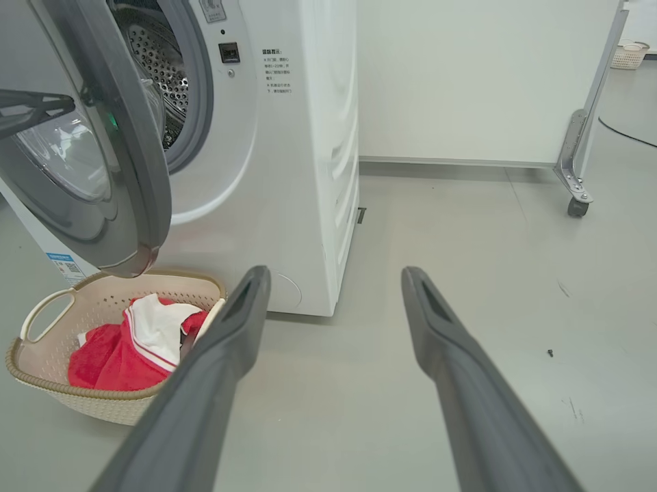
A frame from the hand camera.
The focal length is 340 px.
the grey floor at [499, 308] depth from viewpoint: 637 millimeters.
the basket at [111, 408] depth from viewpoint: 422 millimeters.
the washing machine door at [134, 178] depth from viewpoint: 289 millimeters.
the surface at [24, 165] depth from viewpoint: 438 millimeters.
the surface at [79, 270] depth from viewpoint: 645 millimeters.
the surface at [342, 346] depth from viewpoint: 592 millimeters.
